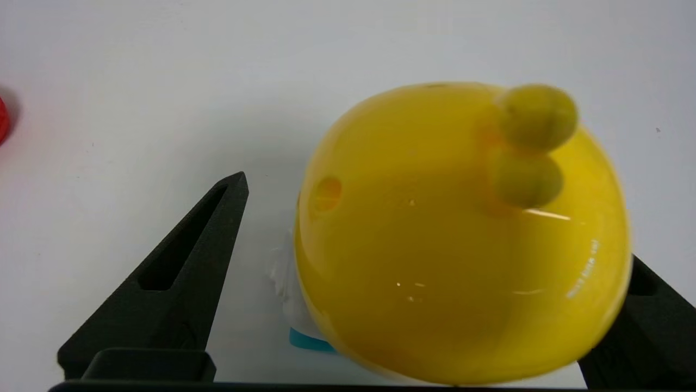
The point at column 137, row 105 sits 0.17 meters from the camera.
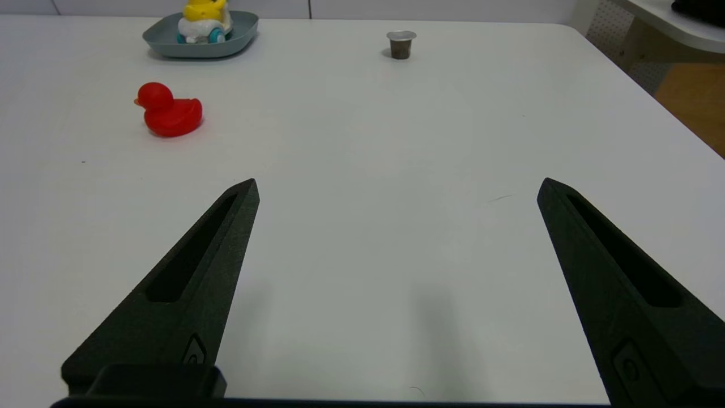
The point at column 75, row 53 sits 0.48 meters from the camera.
